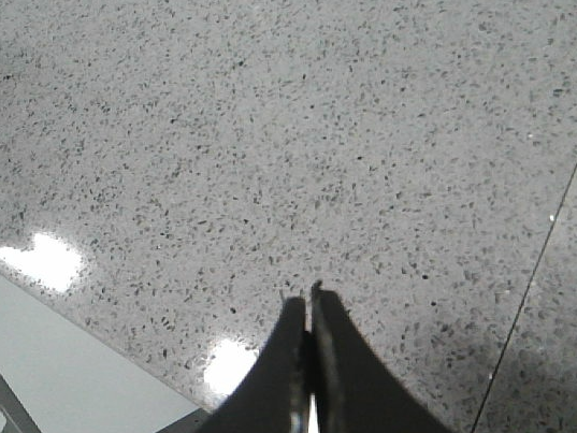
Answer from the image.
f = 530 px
Depth to point 351,37, please. Give it in cm. A rough figure will do. 26
Hey, which is nearer the camera, point 111,239 or point 152,8? point 111,239
What's nearer the camera in this picture, point 329,429 or point 41,272? point 329,429
What depth does the camera see point 56,43 at? Give it in cm. A rough figure will do. 33
